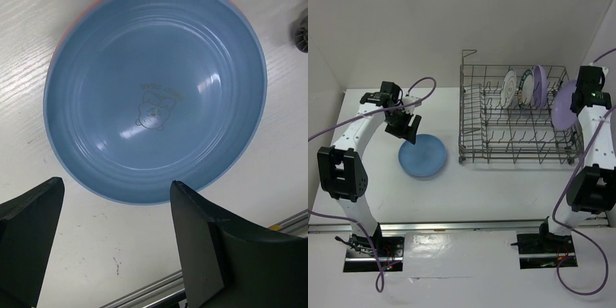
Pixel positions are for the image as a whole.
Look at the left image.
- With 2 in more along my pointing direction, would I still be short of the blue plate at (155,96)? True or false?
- true
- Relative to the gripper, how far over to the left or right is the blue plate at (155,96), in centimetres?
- Should be 3.5 cm to the right.
